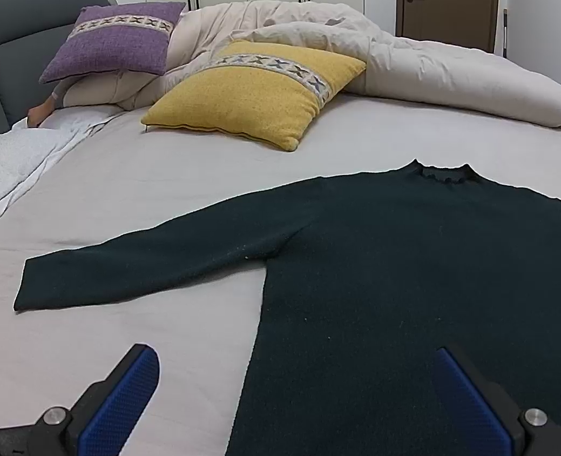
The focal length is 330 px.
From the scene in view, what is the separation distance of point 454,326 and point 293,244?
7.56 inches

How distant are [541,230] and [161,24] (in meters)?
1.12

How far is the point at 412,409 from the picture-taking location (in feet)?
0.68

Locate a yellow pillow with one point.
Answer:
(256, 91)

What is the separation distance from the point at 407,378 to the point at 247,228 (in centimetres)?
24.9

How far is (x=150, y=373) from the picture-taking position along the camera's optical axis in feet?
0.34

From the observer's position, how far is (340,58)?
752mm

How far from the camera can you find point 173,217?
1.498 feet

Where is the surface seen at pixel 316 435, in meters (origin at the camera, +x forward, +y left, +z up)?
(0.202, -0.024, -0.148)

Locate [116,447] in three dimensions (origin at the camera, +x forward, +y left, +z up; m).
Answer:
(0.071, 0.048, -0.062)

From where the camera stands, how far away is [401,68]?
2.452ft

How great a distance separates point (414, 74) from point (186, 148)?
1.946ft

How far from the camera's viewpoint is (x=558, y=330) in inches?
9.00

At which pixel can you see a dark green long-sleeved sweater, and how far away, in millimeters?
(428,286), 305 millimeters

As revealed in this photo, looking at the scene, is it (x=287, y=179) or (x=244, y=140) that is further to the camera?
(x=244, y=140)

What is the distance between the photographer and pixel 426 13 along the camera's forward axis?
2.08 meters

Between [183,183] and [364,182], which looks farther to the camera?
[183,183]

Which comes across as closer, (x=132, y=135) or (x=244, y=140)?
(x=244, y=140)

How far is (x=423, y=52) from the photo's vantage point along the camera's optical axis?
772 millimetres

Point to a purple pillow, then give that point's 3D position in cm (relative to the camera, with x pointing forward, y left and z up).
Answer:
(115,42), at (78.2, 49.0, 55.4)

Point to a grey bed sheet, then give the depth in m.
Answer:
[164,178], 0.556 m

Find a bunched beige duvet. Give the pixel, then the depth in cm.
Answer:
[428,75], 73.2 cm
